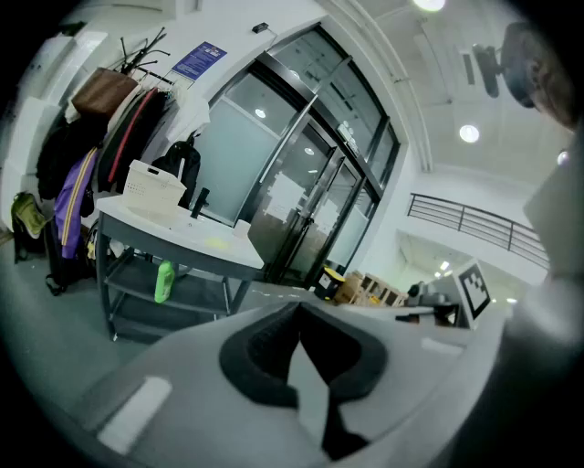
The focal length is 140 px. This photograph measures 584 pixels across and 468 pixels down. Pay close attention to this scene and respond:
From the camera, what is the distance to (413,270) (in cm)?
391.1

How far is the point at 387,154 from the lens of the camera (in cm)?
295.3

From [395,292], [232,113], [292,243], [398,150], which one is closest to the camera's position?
[232,113]

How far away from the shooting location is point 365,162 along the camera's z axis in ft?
7.606

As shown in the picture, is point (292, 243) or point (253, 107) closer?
point (253, 107)

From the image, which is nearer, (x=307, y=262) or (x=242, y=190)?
(x=242, y=190)

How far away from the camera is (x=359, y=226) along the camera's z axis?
2966mm

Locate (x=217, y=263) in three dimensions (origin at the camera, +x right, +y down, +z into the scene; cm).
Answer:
(-31.5, 12.3, 50.5)

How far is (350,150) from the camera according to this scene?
2042 mm

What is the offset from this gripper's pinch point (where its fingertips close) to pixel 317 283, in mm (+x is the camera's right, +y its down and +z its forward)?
(417, 959, 2534)

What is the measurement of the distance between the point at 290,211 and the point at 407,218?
3661mm

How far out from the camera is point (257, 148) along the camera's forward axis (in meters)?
1.467

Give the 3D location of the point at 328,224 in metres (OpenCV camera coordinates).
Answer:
(0.587, -0.158, 2.397)

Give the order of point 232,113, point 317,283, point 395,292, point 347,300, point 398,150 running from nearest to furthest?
1. point 232,113
2. point 395,292
3. point 347,300
4. point 317,283
5. point 398,150

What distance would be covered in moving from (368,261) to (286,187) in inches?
99.49

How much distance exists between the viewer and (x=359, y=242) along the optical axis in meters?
3.090

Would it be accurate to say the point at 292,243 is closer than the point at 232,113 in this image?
No

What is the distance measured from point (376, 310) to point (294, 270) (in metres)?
2.261

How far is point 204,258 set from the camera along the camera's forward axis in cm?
47.1

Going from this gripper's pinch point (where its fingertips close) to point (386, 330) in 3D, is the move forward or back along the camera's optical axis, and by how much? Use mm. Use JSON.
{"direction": "back", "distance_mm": 60}

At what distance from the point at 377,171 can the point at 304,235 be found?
248.5cm

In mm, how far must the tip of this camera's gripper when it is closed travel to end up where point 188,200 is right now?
1061

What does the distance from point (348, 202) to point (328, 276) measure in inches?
57.74

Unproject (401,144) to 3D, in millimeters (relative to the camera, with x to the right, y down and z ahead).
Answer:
(3002, -2507, 2920)

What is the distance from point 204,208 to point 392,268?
5254 mm

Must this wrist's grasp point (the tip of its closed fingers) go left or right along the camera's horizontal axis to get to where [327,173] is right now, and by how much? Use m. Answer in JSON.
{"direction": "right", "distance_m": 0.474}

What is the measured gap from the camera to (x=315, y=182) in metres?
1.996
